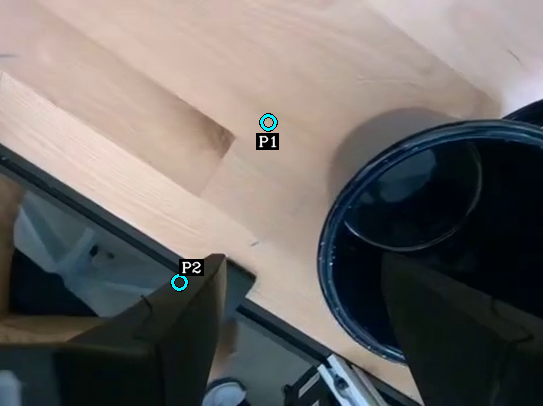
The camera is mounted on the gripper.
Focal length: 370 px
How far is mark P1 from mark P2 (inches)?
5.8 in

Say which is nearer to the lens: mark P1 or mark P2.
mark P2

